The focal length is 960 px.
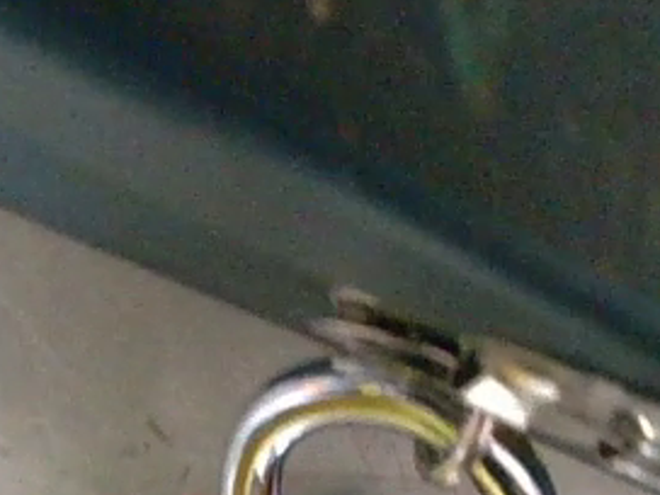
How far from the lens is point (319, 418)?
0.068 meters

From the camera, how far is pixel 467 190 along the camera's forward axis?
3.2 centimetres

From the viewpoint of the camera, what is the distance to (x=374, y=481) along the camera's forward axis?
4.25 inches

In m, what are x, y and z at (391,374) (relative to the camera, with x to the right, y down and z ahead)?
(0.004, 0.009, 0.064)

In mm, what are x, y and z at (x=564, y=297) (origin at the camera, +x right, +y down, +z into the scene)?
(8, 2, 33)

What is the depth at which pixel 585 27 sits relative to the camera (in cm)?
3.3

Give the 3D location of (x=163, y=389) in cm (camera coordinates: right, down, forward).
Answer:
(-1.8, 1.5, 10.0)

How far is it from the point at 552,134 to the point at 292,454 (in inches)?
3.07

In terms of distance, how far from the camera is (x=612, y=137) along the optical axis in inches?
1.29

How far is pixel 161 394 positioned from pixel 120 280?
13mm

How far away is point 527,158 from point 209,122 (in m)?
0.011

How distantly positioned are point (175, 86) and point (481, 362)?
0.072 feet

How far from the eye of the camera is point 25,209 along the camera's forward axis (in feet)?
0.307

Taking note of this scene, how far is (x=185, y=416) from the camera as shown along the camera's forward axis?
0.101 meters

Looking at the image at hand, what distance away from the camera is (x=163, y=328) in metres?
0.101

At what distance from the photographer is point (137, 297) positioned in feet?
0.328
